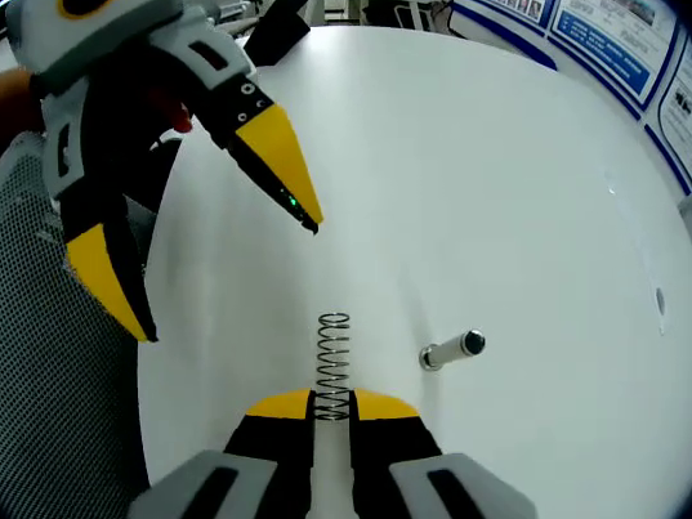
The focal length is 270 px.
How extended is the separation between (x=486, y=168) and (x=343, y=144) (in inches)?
5.66

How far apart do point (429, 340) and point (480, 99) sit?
1.117 ft

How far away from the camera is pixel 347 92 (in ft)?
0.938

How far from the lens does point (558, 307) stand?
17.3cm

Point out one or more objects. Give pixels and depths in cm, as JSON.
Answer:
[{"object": "pin", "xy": [451, 350], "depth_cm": 11.5}, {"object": "spring", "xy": [331, 362], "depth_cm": 15.4}]

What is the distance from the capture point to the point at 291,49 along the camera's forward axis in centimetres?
36.6

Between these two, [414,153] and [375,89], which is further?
[375,89]

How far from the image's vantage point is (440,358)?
0.131 metres

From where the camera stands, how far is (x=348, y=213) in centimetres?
20.3

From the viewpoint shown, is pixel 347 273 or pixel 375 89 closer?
pixel 347 273

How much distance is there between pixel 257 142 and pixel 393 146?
183mm

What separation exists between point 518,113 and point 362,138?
267 mm

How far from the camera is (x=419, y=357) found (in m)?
0.157

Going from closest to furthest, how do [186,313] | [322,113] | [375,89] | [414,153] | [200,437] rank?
[200,437] < [186,313] < [414,153] < [322,113] < [375,89]

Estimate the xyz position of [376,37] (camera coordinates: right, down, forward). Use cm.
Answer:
(6.7, -43.9, 40.3)

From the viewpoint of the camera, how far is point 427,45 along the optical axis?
0.399m

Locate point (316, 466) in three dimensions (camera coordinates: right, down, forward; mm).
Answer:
(-16, 122, 125)

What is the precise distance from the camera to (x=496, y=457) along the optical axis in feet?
0.409
